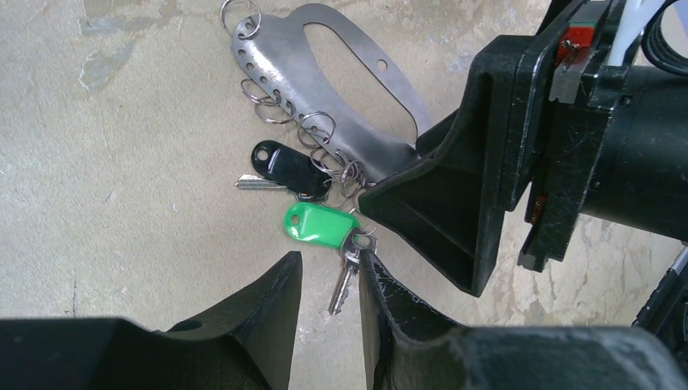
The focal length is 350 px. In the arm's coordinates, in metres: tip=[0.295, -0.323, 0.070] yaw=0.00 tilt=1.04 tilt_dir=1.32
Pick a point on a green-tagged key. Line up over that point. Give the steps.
Green-tagged key: pixel (319, 225)
Going straight down, the gripper lands at: (296, 256)
Offset right in the picture ~ 0.011 m
Offset up in the picture ~ 0.018 m
Picture right, in the arm's axes = (cos(yaw), sin(yaw)) = (cos(0.00), sin(0.00)) = (1.000, 0.000)
Picture up, in the arm's axes = (-sin(yaw), cos(yaw)) = (0.000, 1.000)
Move = offset right * picture right + offset up * picture up = 0.011 * (1.000, 0.000) + 0.018 * (0.000, 1.000) = (0.011, 0.018) m
Target = tip + move = (0.295, -0.323) + (0.011, 0.018) = (0.306, -0.305) m
Length of the move = sqrt(0.011**2 + 0.018**2) = 0.021 m
Lined up already (within 0.02 m)? 0.021 >= 0.02, so no
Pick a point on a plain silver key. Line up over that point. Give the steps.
Plain silver key: pixel (337, 301)
Going straight down, the gripper lands at: (296, 256)
Offset right in the picture ~ 0.026 m
Offset up in the picture ~ -0.026 m
Picture right, in the arm's axes = (cos(yaw), sin(yaw)) = (cos(0.00), sin(0.00)) = (1.000, 0.000)
Picture up, in the arm's axes = (-sin(yaw), cos(yaw)) = (0.000, 1.000)
Move = offset right * picture right + offset up * picture up = 0.026 * (1.000, 0.000) + (-0.026) * (0.000, 1.000) = (0.026, -0.026) m
Target = tip + move = (0.295, -0.323) + (0.026, -0.026) = (0.321, -0.349) m
Length of the move = sqrt(0.026**2 + (-0.026)**2) = 0.037 m
Lined up already (within 0.02 m)? 0.037 >= 0.02, so no
